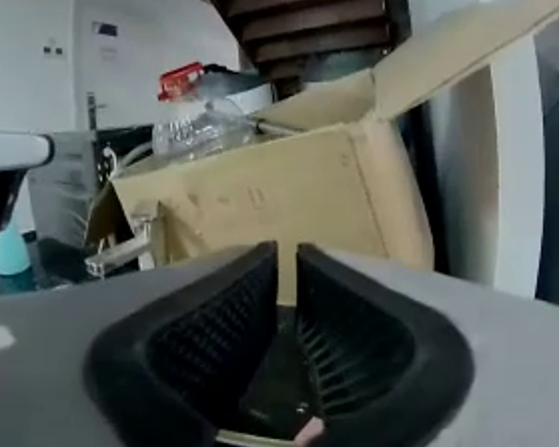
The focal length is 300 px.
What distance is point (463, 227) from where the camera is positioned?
830 millimetres

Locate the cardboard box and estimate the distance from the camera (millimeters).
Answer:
[307,167], 363 millimeters

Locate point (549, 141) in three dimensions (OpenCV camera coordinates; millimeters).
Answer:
(623, -131, 544)

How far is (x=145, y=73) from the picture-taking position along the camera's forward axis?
271.0 cm

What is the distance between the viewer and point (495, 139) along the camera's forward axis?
18.40 inches

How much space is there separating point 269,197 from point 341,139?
0.132m

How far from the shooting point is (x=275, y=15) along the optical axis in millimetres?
1841

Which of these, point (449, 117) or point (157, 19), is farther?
point (157, 19)

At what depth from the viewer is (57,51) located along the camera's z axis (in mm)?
1833

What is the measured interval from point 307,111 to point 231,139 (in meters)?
0.290

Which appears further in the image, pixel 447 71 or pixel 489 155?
pixel 489 155

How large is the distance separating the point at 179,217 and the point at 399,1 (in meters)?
2.030

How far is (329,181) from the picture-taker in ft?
1.186

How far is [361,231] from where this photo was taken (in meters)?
0.384

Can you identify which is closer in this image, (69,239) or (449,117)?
(449,117)

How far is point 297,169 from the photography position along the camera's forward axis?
1.213 ft

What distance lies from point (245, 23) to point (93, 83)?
1478mm

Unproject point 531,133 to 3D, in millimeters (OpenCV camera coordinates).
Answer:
(452, -121, 431)
